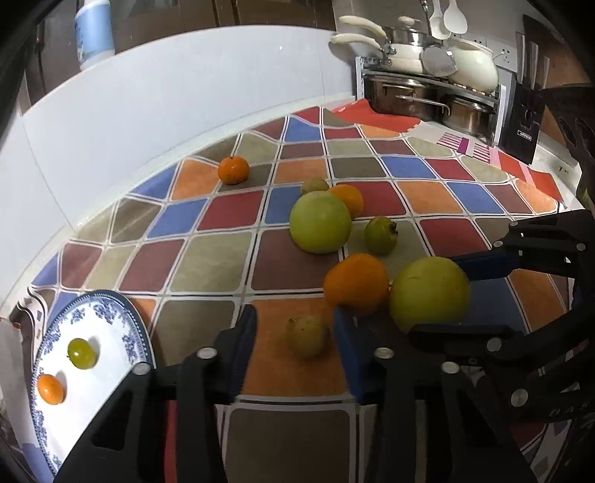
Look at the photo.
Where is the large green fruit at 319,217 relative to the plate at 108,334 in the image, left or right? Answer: right
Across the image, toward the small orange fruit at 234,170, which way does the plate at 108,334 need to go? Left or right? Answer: right
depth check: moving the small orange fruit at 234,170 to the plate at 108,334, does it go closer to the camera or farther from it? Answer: closer
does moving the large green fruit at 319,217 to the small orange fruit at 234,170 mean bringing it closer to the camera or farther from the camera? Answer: farther
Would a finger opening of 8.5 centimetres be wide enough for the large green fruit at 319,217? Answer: Yes
